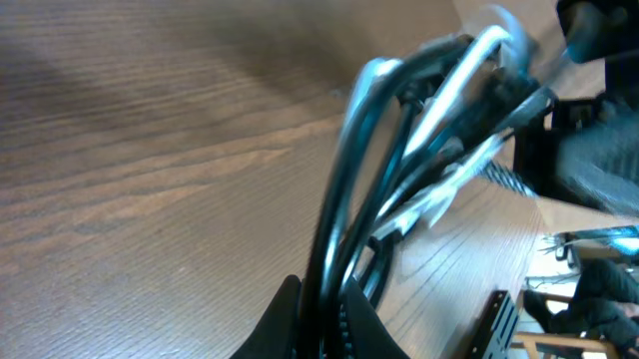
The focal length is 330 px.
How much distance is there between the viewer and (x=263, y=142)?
13.44 inches

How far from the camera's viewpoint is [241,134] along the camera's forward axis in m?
0.327

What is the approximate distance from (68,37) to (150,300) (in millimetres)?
213

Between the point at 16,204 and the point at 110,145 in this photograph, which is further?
the point at 110,145

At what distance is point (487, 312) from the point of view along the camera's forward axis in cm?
55.4

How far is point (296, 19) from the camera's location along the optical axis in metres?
0.414

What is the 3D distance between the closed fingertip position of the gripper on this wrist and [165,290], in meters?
0.206

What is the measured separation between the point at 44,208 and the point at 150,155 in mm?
79

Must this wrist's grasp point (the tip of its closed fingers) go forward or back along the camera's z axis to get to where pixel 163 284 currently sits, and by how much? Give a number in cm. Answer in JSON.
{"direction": "forward", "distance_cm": 15.7}

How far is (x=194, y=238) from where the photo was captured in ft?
0.904

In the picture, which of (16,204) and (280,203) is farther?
(280,203)

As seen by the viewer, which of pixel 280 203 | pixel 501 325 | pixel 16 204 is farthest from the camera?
pixel 501 325

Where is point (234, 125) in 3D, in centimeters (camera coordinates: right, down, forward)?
(-8.8, -5.5, 32.3)

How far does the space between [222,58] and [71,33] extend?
0.124 metres

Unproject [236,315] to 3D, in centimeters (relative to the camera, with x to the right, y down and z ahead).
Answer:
(-7.6, 11.9, 28.4)

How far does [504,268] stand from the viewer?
2.080 feet

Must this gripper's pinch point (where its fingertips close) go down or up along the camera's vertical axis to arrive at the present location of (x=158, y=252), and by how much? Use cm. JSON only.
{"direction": "down", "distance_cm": 2.4}

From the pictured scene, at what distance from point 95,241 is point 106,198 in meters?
0.032

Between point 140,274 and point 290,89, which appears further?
point 290,89

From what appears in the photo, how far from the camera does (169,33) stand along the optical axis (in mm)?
301

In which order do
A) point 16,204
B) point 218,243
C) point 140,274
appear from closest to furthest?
point 16,204 → point 140,274 → point 218,243

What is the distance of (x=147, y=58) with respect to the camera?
0.928 feet

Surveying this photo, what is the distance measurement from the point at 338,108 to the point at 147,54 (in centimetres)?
22.8

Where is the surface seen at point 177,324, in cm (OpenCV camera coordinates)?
(-11.4, 11.4, 25.3)

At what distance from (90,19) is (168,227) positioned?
18.1 cm

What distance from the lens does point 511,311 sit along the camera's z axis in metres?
0.570

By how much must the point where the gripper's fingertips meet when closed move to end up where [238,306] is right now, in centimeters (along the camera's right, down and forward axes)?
(-7.4, 7.9, 19.1)
